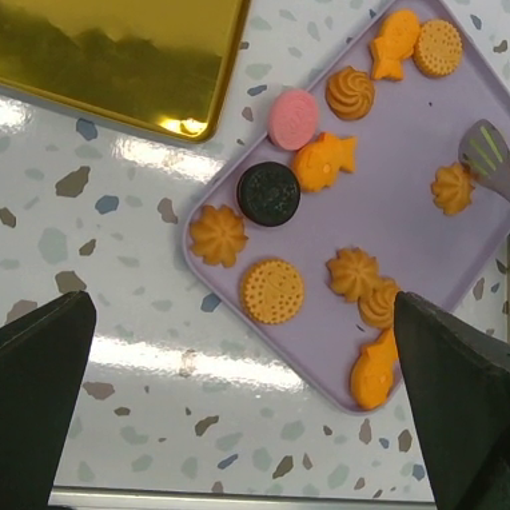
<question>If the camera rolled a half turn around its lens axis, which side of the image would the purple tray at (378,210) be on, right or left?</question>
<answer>Left.</answer>
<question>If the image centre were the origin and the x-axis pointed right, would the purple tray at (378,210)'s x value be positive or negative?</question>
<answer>Positive.</answer>
